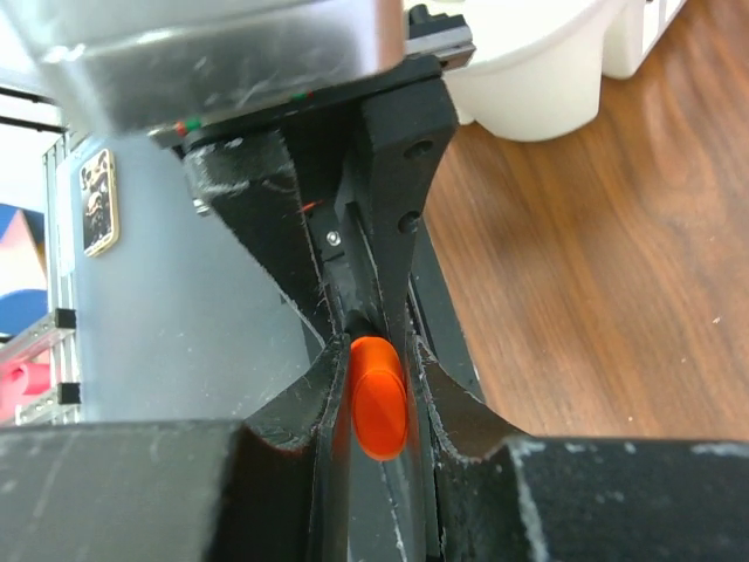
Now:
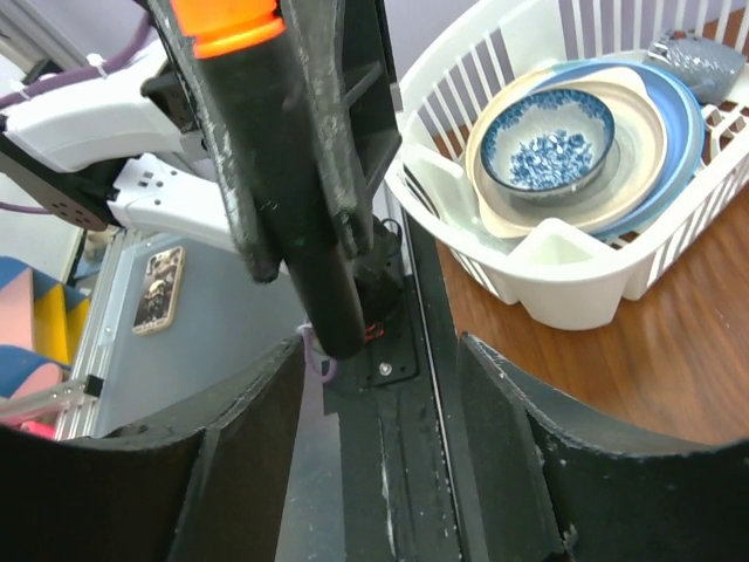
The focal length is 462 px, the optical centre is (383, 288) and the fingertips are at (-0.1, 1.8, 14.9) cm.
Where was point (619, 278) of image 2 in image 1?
[589, 29]
